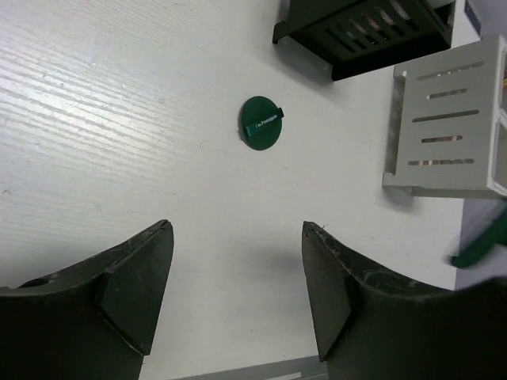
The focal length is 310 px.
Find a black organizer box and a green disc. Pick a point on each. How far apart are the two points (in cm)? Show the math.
Black organizer box: pixel (361, 36), depth ≈ 30.2 cm
Green disc: pixel (261, 115), depth ≈ 30.5 cm
Difference across the image ≈ 12.5 cm
Depth difference = 30.5 − 30.2 = 0.3 cm
Straight-line distance = √(difference across the image² + depth difference²) = √(12.5² + 0.3²) = 12.5 cm
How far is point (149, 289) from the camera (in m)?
0.114
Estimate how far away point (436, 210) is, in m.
0.583
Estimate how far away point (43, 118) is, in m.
0.201
